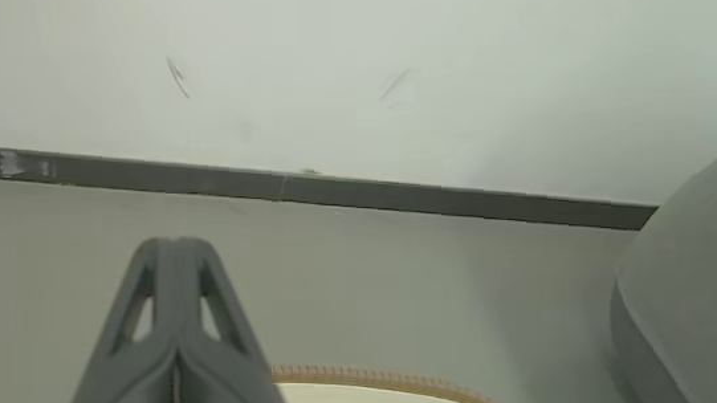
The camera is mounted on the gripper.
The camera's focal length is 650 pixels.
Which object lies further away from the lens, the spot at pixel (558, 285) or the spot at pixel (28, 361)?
the spot at pixel (558, 285)
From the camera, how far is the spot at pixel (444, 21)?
83.4 cm
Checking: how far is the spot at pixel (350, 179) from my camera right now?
96.4 cm
